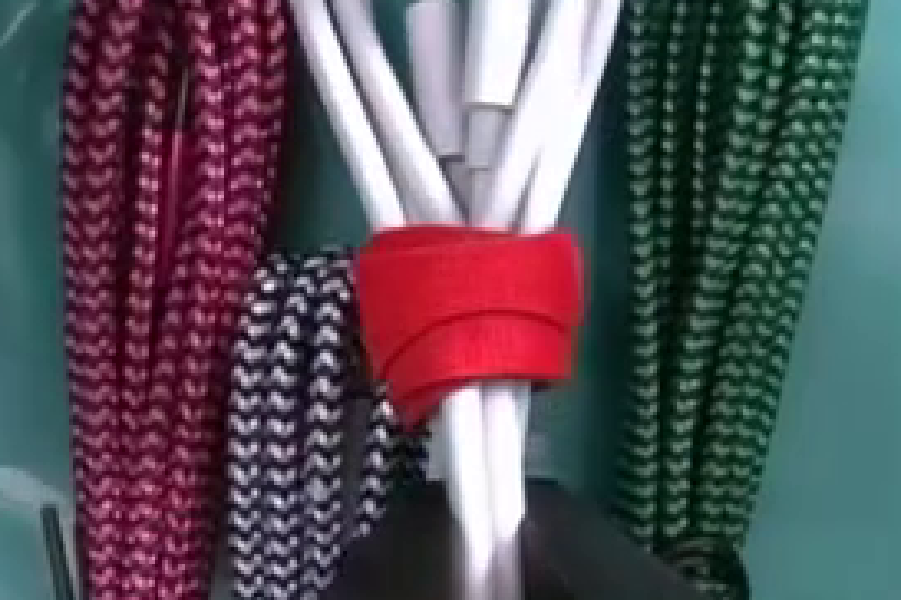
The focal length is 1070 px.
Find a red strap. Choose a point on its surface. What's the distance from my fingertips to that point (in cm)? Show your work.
Where the fingertips would meet: at (484, 519), depth ≈ 10.9 cm
Red strap: at (473, 304), depth ≈ 9.6 cm
Forward = object depth − fingertip depth = 9.6 − 10.9 = -1.3 cm
Right of the fingertips ≈ -0.2 cm
Down from the fingertips ≈ -2.1 cm
Distance = √(forward² + right² + down²) = √((-1.3)² + (-0.2)² + (-2.1)²) = 2.5 cm
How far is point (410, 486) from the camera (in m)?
0.10
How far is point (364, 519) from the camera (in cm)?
11.3
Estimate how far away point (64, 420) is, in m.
0.13
